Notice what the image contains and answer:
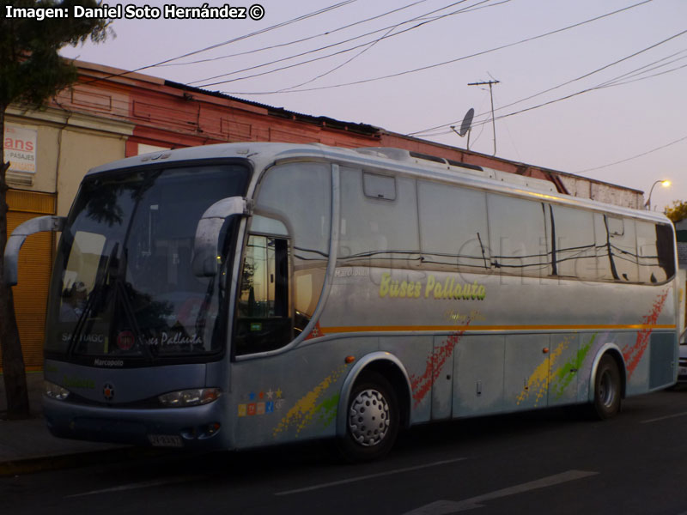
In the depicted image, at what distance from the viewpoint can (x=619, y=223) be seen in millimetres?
14906

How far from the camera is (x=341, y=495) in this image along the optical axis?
7898 millimetres

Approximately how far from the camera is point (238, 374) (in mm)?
8242

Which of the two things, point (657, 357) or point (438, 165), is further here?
point (657, 357)

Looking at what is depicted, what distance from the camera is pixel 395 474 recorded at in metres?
9.04

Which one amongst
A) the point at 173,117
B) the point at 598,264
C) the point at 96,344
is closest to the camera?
the point at 96,344

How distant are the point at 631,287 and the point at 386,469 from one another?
7.24 meters

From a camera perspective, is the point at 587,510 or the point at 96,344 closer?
the point at 587,510

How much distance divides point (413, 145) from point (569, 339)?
529 inches

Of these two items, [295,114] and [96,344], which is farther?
[295,114]

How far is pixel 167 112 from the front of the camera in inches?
739

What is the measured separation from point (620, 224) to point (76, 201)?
9190mm

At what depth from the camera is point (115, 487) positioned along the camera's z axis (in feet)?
28.1

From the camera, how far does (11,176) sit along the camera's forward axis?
53.0ft

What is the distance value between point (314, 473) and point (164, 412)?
1.92 m

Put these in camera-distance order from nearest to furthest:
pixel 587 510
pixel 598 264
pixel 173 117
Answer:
pixel 587 510
pixel 598 264
pixel 173 117

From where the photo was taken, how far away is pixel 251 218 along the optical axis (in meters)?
8.46

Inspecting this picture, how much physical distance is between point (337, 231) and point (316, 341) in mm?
1195

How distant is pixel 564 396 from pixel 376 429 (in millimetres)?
4477

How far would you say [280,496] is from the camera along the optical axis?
25.9 ft

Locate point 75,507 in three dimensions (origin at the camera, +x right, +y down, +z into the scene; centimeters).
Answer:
(-226, 210, 752)

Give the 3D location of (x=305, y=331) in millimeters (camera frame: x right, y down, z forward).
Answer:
(-385, 748, 9000)

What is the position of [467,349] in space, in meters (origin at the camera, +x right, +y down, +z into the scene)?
(1.57, 1.16, 11.28)
